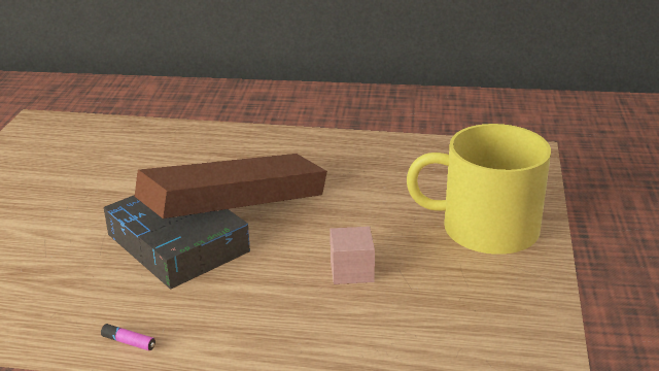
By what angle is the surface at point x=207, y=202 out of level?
approx. 90 degrees
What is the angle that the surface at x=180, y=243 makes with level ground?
approx. 0 degrees
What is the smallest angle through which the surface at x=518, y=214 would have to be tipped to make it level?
approx. 90 degrees
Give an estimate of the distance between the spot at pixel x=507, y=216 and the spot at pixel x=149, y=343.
approx. 32 cm
